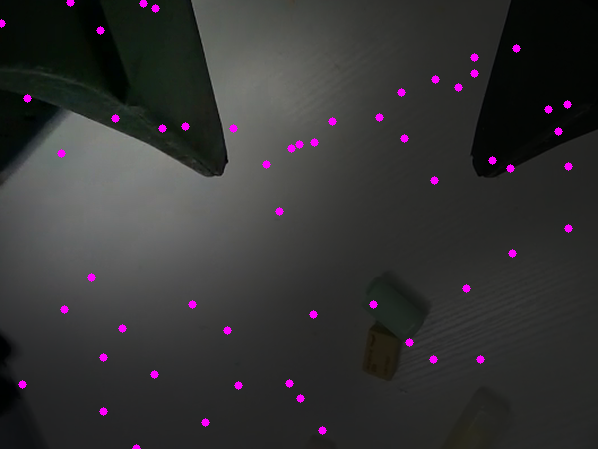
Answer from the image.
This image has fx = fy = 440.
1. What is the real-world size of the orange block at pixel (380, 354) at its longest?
Looks like 1.3 inches.
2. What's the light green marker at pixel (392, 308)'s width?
1.0 inches
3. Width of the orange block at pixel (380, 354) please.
Around 1.0 inches across.
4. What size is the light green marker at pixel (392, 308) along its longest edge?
That's around 1.7 inches.
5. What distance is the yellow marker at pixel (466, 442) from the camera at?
Somewhere near 11.4 inches.
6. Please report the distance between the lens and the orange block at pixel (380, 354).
I'd say 12.1 inches.
